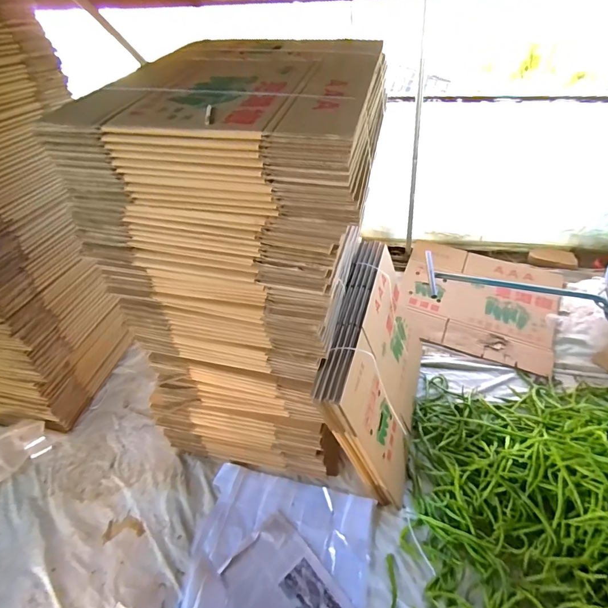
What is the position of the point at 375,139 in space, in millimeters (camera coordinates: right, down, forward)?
(169, -389, 904)

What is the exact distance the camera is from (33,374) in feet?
4.317

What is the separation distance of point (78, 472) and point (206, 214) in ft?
3.603

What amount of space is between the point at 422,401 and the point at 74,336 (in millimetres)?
1392

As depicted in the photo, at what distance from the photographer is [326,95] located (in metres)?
0.788

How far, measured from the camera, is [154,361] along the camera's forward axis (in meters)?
1.234

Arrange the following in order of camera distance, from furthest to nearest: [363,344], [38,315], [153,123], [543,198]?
[543,198]
[38,315]
[363,344]
[153,123]

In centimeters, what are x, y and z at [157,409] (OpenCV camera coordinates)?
(-49.9, 35.7, 132.3)

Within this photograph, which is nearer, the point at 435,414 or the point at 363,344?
the point at 363,344

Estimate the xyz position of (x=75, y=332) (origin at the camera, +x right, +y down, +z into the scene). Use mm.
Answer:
(-868, 108, 1464)

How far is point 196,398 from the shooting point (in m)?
1.300

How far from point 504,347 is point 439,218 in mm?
713

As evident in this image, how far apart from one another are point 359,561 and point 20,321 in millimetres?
1324

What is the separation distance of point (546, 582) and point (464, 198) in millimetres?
1550

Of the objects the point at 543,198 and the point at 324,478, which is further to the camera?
the point at 543,198

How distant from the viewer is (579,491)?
117.5 centimetres

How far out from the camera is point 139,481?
54.54 inches

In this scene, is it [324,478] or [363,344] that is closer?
[363,344]

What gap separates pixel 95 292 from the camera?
1527 mm

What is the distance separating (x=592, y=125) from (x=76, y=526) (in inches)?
96.86

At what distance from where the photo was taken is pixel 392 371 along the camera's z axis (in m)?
1.433

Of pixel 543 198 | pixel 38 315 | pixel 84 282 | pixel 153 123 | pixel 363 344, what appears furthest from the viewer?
pixel 543 198

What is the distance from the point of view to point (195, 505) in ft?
4.322
